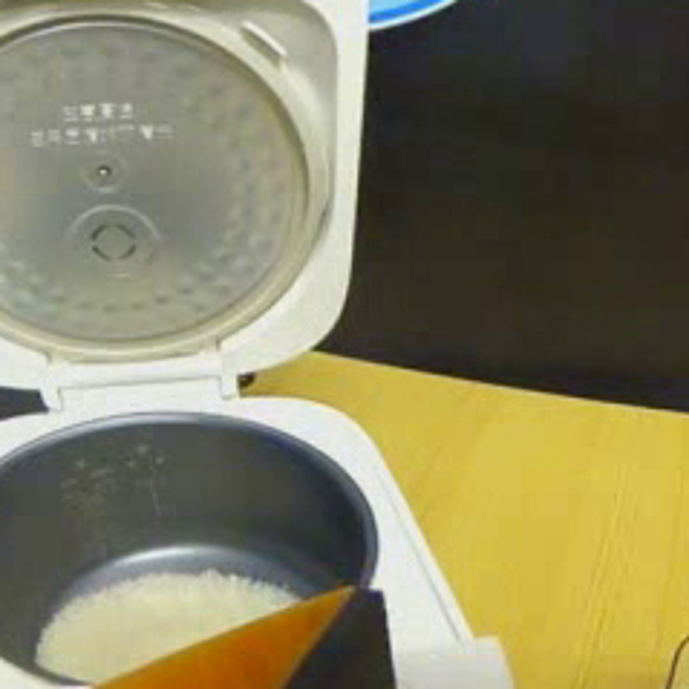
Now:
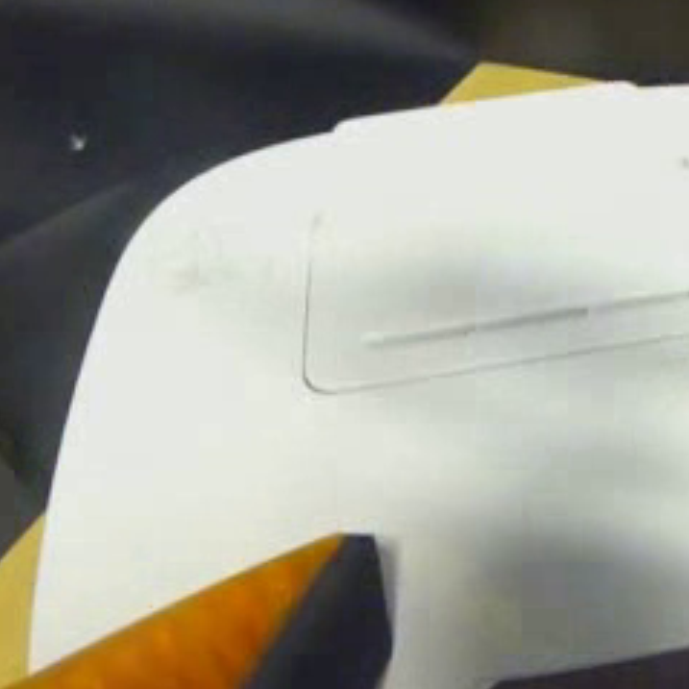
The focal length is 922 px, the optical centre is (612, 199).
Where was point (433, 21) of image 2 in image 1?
hidden
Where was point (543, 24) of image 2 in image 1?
hidden
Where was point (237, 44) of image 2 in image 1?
out of view
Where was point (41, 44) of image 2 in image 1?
out of view
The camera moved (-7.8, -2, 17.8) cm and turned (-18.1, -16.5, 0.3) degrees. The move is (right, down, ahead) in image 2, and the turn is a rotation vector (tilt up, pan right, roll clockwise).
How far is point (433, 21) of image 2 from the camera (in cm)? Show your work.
Same point in image 1: hidden, so can't triangulate
Depth ≈ 60.4 cm
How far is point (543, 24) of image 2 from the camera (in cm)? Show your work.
Same point in image 1: hidden, so can't triangulate
Depth ≈ 56.9 cm
